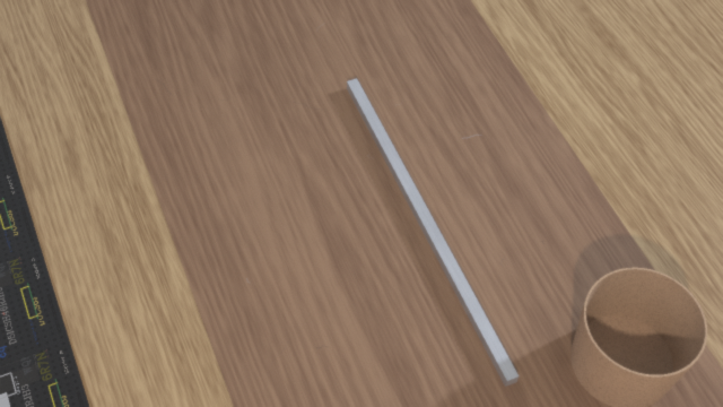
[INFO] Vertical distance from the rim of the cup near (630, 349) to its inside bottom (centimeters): 5.2 centimeters
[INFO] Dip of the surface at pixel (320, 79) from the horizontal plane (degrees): 0°
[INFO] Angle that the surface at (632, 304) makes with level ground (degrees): 86°
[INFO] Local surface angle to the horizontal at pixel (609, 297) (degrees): 86°
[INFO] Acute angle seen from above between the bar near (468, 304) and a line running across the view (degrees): 68°
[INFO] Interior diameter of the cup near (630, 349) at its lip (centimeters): 6.9 centimeters
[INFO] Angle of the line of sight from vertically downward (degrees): 35°
